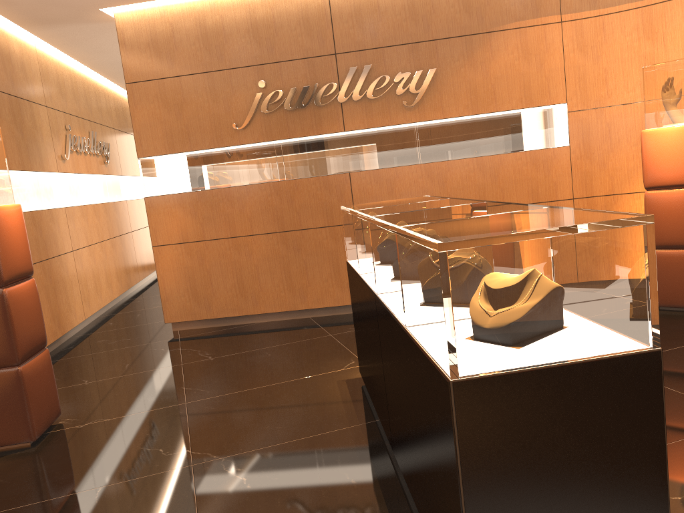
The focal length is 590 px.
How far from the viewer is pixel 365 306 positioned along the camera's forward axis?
3.26m

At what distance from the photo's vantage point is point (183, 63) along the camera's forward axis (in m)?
5.89

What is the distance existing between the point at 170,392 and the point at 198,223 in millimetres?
2205

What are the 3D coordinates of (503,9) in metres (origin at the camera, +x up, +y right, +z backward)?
(2.33, 1.52, -5.58)

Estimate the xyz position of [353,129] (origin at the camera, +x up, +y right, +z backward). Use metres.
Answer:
(1.25, 0.12, -5.85)

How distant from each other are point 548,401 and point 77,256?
21.7ft

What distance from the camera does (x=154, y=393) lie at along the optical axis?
441cm

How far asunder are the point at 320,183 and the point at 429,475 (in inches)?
166

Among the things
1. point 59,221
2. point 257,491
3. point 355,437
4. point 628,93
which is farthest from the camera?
point 59,221

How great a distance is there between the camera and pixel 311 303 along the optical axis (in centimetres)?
614

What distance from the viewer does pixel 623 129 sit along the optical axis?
5574 mm

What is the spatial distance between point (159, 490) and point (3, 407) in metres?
1.36

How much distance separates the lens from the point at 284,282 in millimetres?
6133

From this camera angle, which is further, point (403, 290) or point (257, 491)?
point (257, 491)

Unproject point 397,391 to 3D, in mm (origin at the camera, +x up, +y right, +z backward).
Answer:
(-578, 235, -2529)

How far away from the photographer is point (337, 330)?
5550mm

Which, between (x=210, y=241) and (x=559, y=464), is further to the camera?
(x=210, y=241)

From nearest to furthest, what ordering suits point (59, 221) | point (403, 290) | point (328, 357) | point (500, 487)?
point (500, 487) < point (403, 290) < point (328, 357) < point (59, 221)

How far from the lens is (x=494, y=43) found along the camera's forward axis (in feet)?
18.5

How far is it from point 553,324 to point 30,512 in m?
2.66

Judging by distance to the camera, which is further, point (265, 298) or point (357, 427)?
point (265, 298)

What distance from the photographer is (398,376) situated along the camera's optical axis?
2.44m

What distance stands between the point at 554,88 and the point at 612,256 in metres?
4.54
